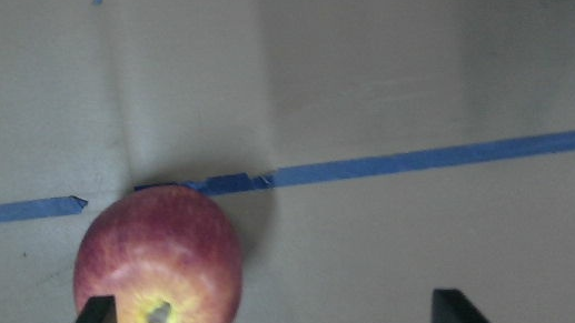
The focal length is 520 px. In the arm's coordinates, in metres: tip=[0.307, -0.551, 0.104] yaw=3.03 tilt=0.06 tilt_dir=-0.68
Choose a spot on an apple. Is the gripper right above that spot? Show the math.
Apple: at (161, 251)
Spot straight below the gripper: (266, 214)
Offset right in the picture ≈ -0.043 m
Offset up in the picture ≈ 0.002 m
Picture right, in the arm's axes = (cos(yaw), sin(yaw)) = (cos(3.03), sin(3.03)) = (-0.994, 0.111)
Picture up, in the arm's axes = (-sin(yaw), cos(yaw)) = (-0.111, -0.994)
Move = offset right · picture right + offset up · picture up = -0.043 · (-0.994, 0.111) + 0.002 · (-0.111, -0.994) = (0.043, -0.007) m
Goal = tip + move = (0.307, -0.551) + (0.043, -0.007) = (0.350, -0.558) m
Length of the move = √(0.043² + (-0.007)²) = 0.044 m
Lined up (within 0.02 m)? 0.044 ≥ 0.02, so no
